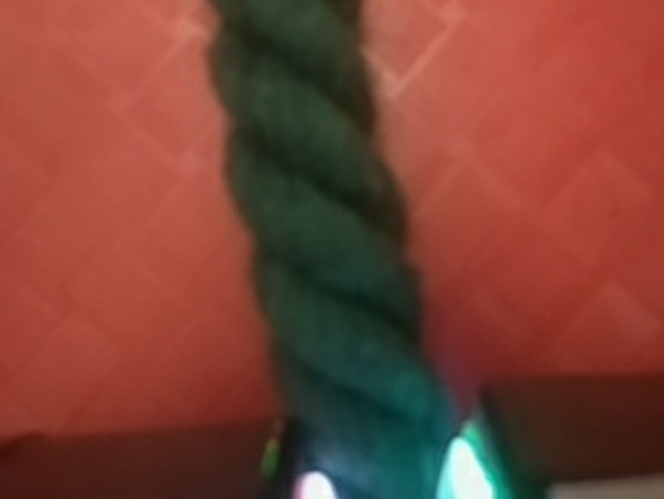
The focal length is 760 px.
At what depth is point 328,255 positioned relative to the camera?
6.8 cm

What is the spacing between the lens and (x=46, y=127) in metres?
0.081

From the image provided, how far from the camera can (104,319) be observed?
0.081 m

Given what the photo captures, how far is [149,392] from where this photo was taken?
0.265 ft

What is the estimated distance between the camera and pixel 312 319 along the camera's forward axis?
2.64 inches

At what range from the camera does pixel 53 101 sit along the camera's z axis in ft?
0.266

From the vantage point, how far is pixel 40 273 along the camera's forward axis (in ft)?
0.267
